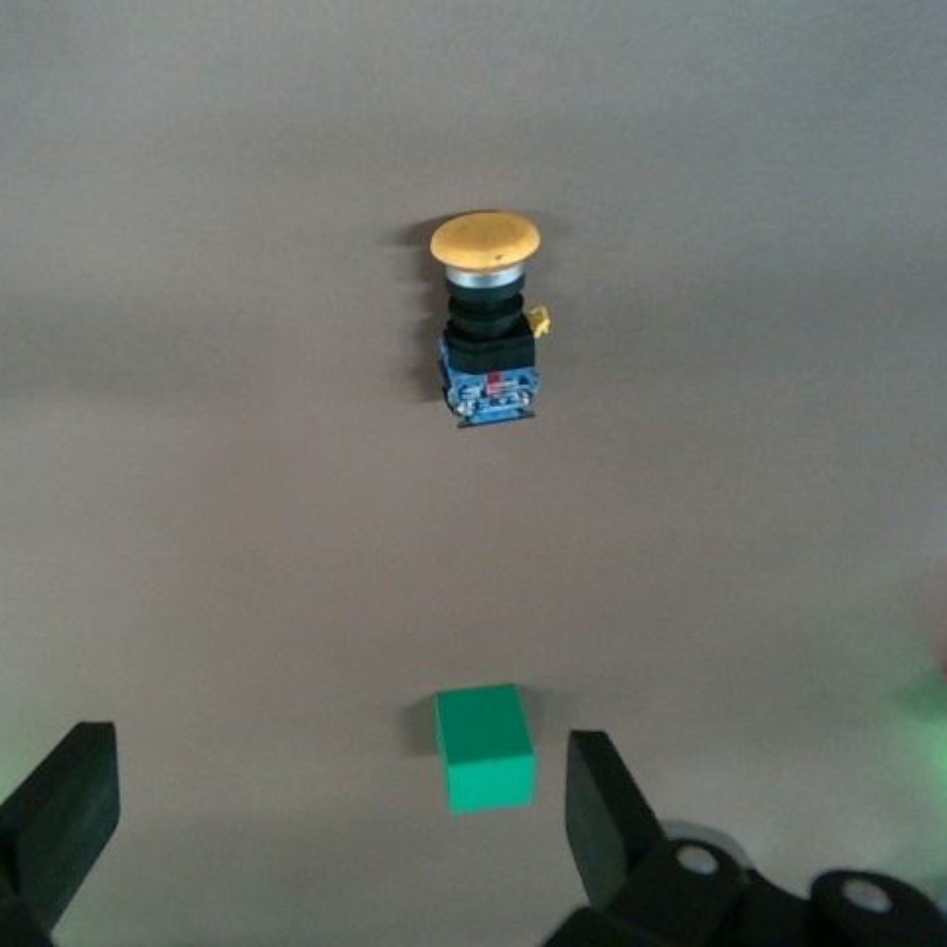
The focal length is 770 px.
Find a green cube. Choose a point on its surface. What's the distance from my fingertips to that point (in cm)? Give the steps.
Where the fingertips would meet: pixel (342, 771), depth ≈ 16.4 cm
Green cube: pixel (484, 734), depth ≈ 43.4 cm
Ahead = object depth - fingertip depth = 43.4 - 16.4 = 27.0 cm
Right of the fingertips ≈ 6.3 cm
Down from the fingertips ≈ 8.2 cm
Distance = √(ahead² + right² + down²) = √(27.0² + 6.3² + 8.2²) = 28.9 cm
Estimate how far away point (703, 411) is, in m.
0.355
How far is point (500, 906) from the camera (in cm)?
63.5
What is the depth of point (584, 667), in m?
0.458
